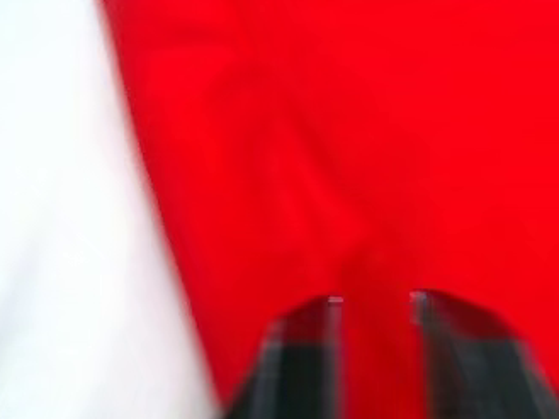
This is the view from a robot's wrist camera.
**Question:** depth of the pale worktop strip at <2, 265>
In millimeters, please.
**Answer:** I'd say 180 mm.

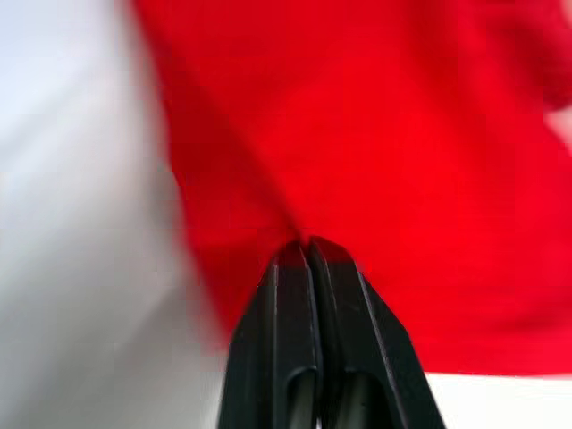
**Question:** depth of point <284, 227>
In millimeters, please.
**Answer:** I'd say 102 mm.

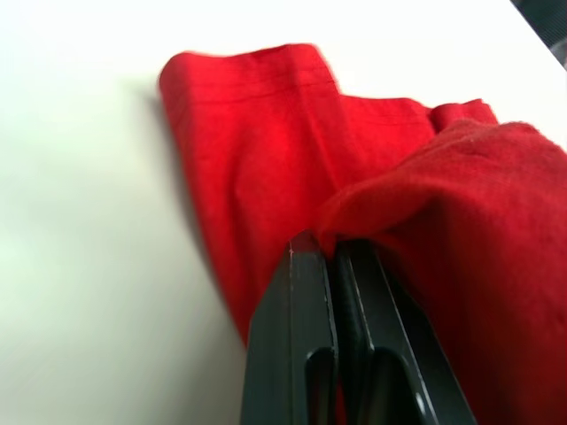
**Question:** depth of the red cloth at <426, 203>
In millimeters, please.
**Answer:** I'd say 66 mm.

